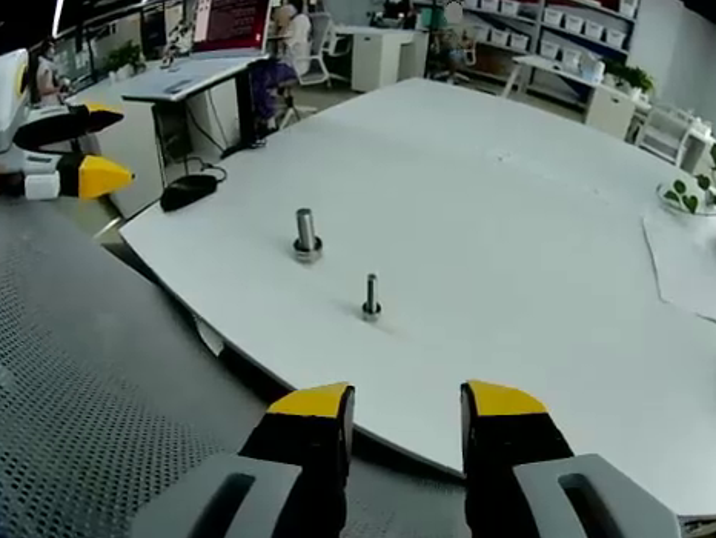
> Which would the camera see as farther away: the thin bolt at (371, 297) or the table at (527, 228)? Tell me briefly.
Probably the table.
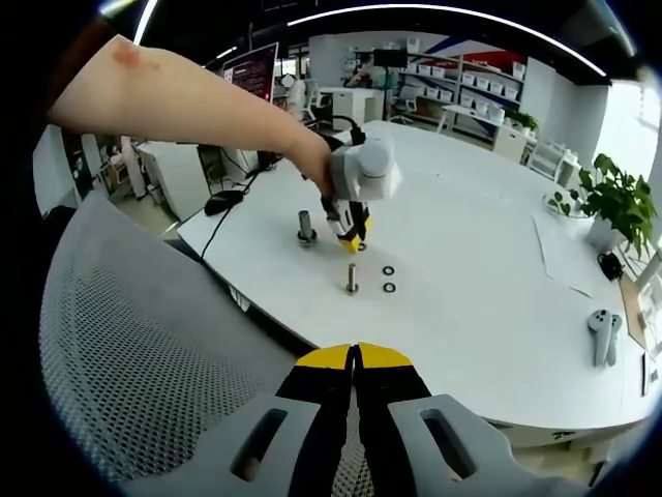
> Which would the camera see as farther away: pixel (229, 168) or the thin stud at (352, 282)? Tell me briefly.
Probably pixel (229, 168).
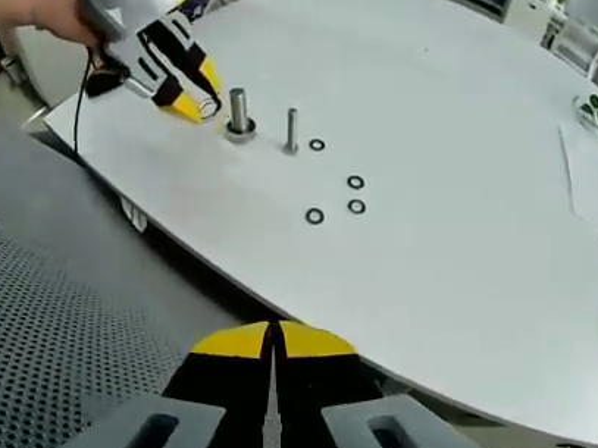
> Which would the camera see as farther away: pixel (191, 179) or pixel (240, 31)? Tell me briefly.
Probably pixel (240, 31).
